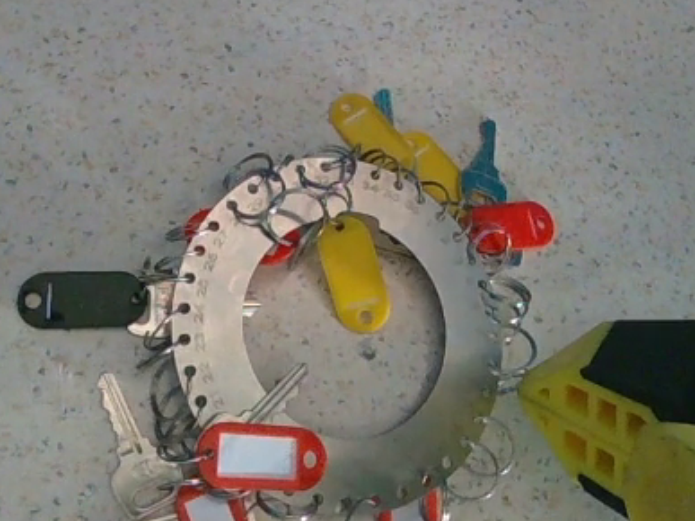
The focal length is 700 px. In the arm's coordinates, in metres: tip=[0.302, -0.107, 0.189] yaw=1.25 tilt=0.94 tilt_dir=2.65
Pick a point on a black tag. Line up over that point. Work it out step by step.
Black tag: at (83, 299)
Spot straight below the gripper: (173, 505)
Error right in the image ≈ -0.039 m
Error up in the image ≈ 0.072 m
Image right, in the arm's axes = (cos(yaw), sin(yaw)) = (cos(1.25), sin(1.25)) = (0.315, 0.949)
Image up, in the arm's axes = (-sin(yaw), cos(yaw)) = (-0.949, 0.315)
Move = error right × image right + error up × image up = -0.039 × (0.315, 0.949) + 0.072 × (-0.949, 0.315) = (-0.081, -0.014) m
Target = tip + move = (0.302, -0.107) + (-0.081, -0.014) = (0.221, -0.121) m
Distance to move = √((-0.081)² + (-0.014)²) = 0.082 m
Lined up before moving (within 0.02 m)? 0.082 ≥ 0.02, so no
